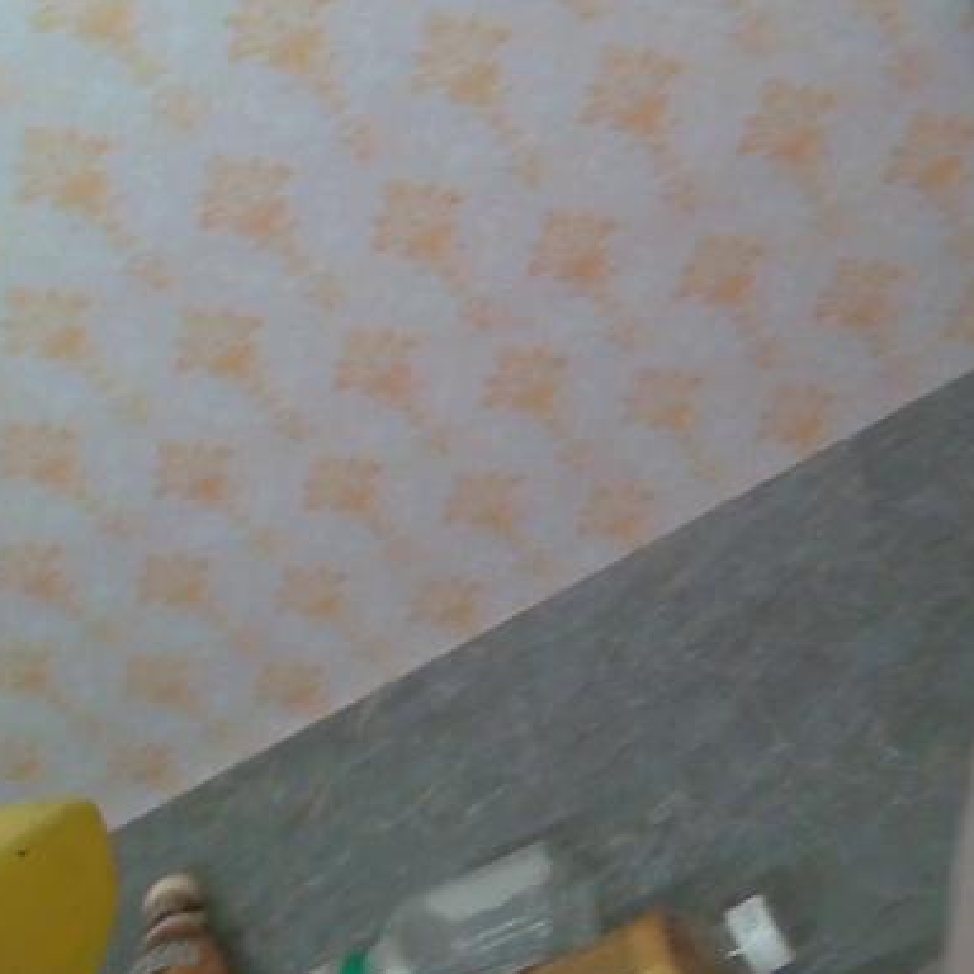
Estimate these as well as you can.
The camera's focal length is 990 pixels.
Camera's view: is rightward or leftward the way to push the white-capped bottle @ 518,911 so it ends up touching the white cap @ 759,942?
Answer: rightward
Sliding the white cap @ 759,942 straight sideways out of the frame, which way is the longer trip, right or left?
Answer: left
